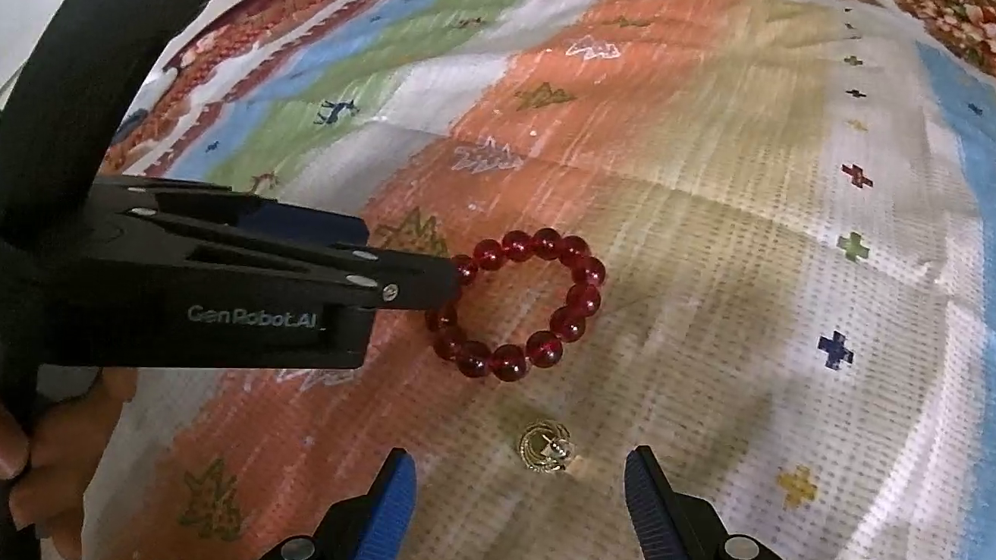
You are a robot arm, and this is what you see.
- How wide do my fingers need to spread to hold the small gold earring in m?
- Approximately 0.02m
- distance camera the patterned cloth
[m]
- Approximately 0.20m
